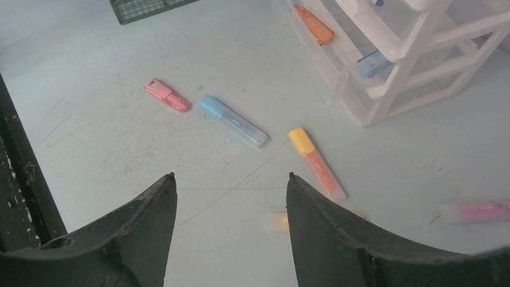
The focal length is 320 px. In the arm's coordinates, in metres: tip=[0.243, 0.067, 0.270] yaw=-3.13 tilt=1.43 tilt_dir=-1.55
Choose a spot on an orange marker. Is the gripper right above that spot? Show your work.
Orange marker: pixel (298, 136)
Where the gripper would land: (244, 275)
Offset right in the image ≈ 0.078 m
Offset up in the image ≈ 0.177 m
Image right, in the arm's axes = (cos(yaw), sin(yaw)) = (cos(-3.13), sin(-3.13)) = (-1.000, -0.012)
Image up, in the arm's axes = (-sin(yaw), cos(yaw)) = (0.012, -1.000)
Move = offset right × image right + offset up × image up = 0.078 × (-1.000, -0.012) + 0.177 × (0.012, -1.000) = (-0.076, -0.178) m
New position = tip + move = (0.243, 0.067) + (-0.076, -0.178) = (0.167, -0.111) m
Distance to move = √((-0.076)² + (-0.178)²) = 0.194 m
Lined up (within 0.02 m)? 0.194 ≥ 0.02, so no
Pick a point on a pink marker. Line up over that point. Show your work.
Pink marker: pixel (491, 211)
Where the gripper would land: (244, 275)
Offset right in the image ≈ 0.296 m
Offset up in the image ≈ 0.065 m
Image right, in the arm's axes = (cos(yaw), sin(yaw)) = (cos(-3.13), sin(-3.13)) = (-1.000, -0.012)
Image up, in the arm's axes = (-sin(yaw), cos(yaw)) = (0.012, -1.000)
Move = offset right × image right + offset up × image up = 0.296 × (-1.000, -0.012) + 0.065 × (0.012, -1.000) = (-0.295, -0.069) m
New position = tip + move = (0.243, 0.067) + (-0.295, -0.069) = (-0.052, -0.002) m
Distance to move = √((-0.295)² + (-0.069)²) = 0.303 m
Lined up already (within 0.02 m)? 0.303 ≥ 0.02, so no
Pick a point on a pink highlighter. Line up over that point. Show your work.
Pink highlighter: pixel (158, 89)
Where the gripper would land: (244, 275)
Offset right in the image ≈ -0.130 m
Offset up in the image ≈ 0.276 m
Image right, in the arm's axes = (cos(yaw), sin(yaw)) = (cos(-3.13), sin(-3.13)) = (-1.000, -0.012)
Image up, in the arm's axes = (-sin(yaw), cos(yaw)) = (0.012, -1.000)
Move = offset right × image right + offset up × image up = -0.130 × (-1.000, -0.012) + 0.276 × (0.012, -1.000) = (0.133, -0.274) m
New position = tip + move = (0.243, 0.067) + (0.133, -0.274) = (0.376, -0.207) m
Distance to move = √(0.133² + (-0.274)²) = 0.305 m
Lined up already (within 0.02 m)? 0.305 ≥ 0.02, so no
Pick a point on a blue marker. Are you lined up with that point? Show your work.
Blue marker: pixel (217, 109)
Where the gripper would land: (244, 275)
Offset right in the image ≈ -0.035 m
Offset up in the image ≈ 0.230 m
Image right, in the arm's axes = (cos(yaw), sin(yaw)) = (cos(-3.13), sin(-3.13)) = (-1.000, -0.012)
Image up, in the arm's axes = (-sin(yaw), cos(yaw)) = (0.012, -1.000)
Move = offset right × image right + offset up × image up = -0.035 × (-1.000, -0.012) + 0.230 × (0.012, -1.000) = (0.038, -0.230) m
New position = tip + move = (0.243, 0.067) + (0.038, -0.230) = (0.281, -0.163) m
Distance to move = √(0.038² + (-0.230)²) = 0.233 m
Lined up (within 0.02 m)? 0.233 ≥ 0.02, so no
